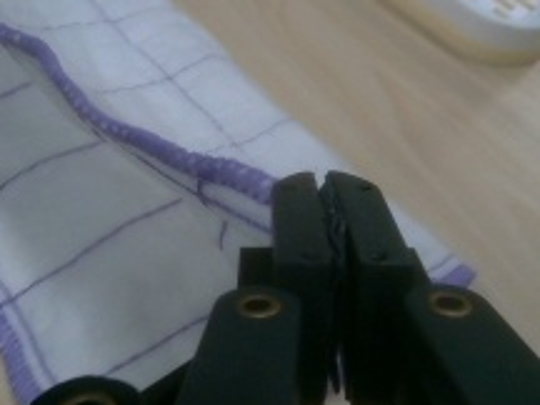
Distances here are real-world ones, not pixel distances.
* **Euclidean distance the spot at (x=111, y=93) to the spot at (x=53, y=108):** 25 mm
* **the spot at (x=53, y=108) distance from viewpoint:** 232 mm
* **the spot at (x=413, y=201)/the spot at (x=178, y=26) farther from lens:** the spot at (x=178, y=26)
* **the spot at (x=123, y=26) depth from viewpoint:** 261 mm
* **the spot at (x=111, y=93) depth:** 239 mm
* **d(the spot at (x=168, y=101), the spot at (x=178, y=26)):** 48 mm
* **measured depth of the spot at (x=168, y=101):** 239 mm
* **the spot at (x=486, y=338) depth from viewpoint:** 63 mm
